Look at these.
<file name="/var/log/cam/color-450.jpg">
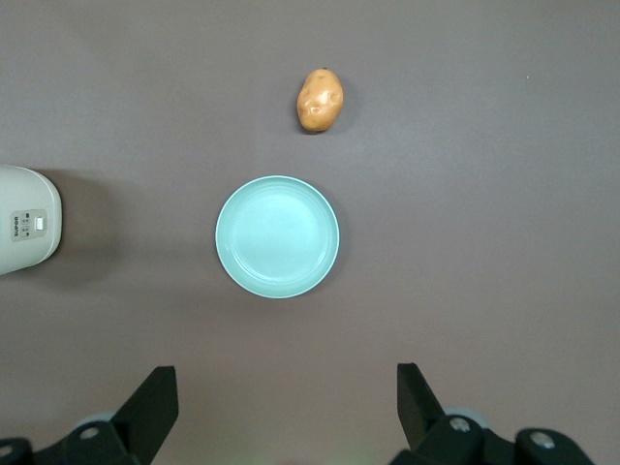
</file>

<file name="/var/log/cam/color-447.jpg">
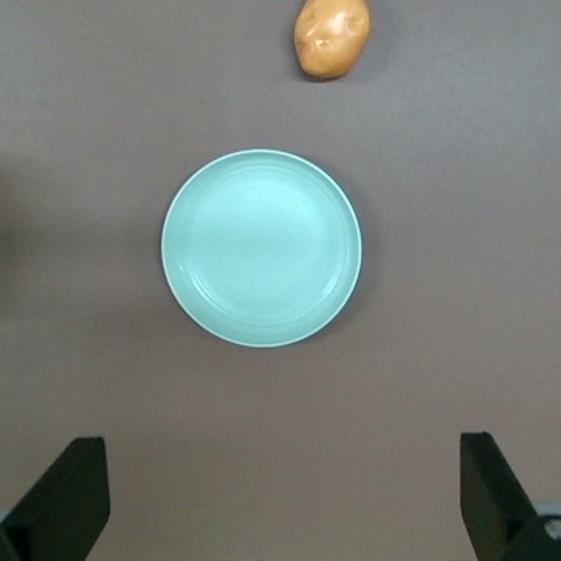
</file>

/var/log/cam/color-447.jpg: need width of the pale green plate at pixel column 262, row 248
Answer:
20 centimetres
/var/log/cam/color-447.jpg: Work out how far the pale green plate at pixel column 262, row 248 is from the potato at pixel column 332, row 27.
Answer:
23 centimetres
